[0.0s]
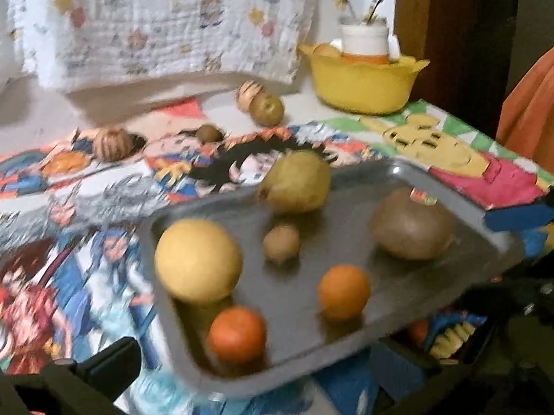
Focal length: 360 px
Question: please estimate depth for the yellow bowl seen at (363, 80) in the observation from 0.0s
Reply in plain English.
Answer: 49.2 cm or so.

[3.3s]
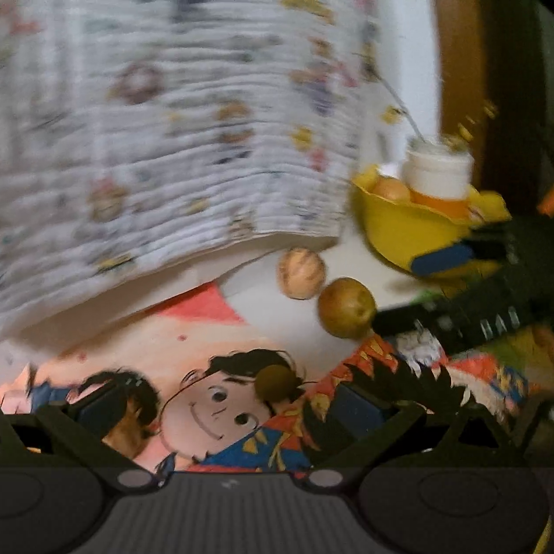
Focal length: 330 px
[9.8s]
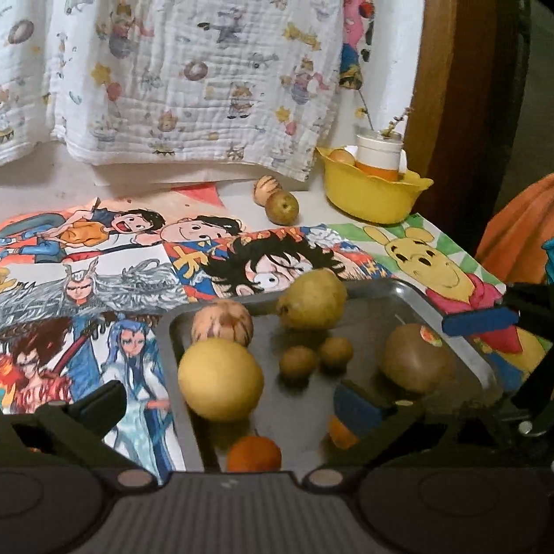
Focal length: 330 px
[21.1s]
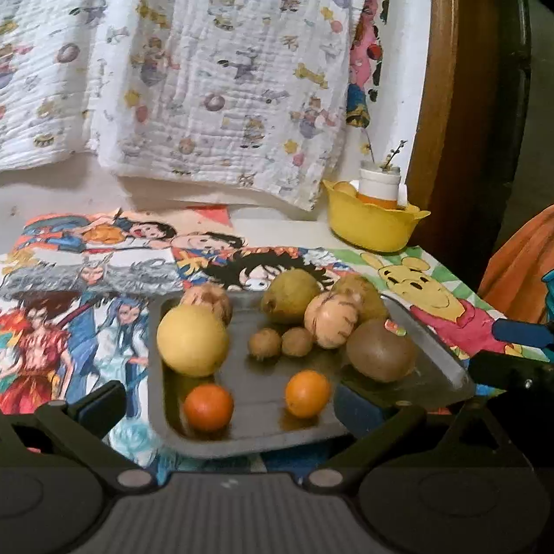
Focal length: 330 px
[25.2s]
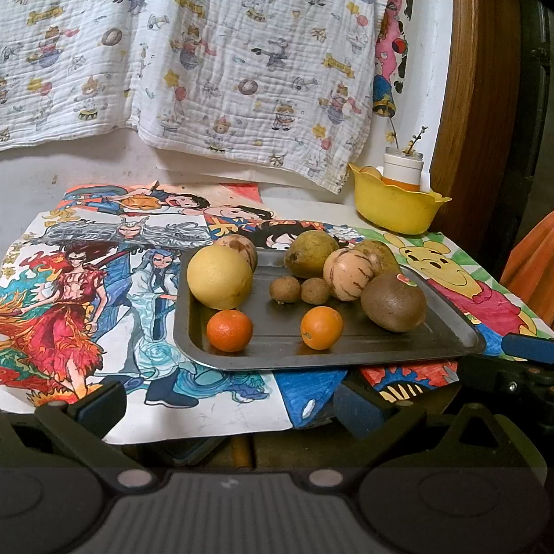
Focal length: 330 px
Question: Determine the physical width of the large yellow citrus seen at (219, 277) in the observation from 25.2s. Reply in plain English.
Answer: Probably around 5.7 cm.

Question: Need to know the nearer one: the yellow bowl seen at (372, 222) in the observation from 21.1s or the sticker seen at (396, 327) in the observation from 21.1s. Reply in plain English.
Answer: The sticker, by the look of it.

